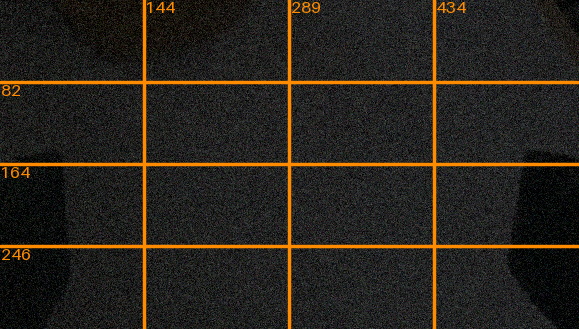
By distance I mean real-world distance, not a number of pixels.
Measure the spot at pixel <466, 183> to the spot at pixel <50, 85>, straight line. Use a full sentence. The spot at pixel <50, 85> lies at a distance from the spot at pixel <466, 183> of about 177 millimetres.
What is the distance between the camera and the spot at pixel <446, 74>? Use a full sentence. The camera sees the spot at pixel <446, 74> at a depth of 289 millimetres.
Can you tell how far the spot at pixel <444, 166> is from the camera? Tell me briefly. The spot at pixel <444, 166> sits 258 millimetres from the camera.
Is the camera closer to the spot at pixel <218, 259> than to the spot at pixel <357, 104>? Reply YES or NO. YES.
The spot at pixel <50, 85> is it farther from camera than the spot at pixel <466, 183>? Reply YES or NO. NO.
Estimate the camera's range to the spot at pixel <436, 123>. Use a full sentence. The estimated depth of the spot at pixel <436, 123> from the camera is 267 millimetres.
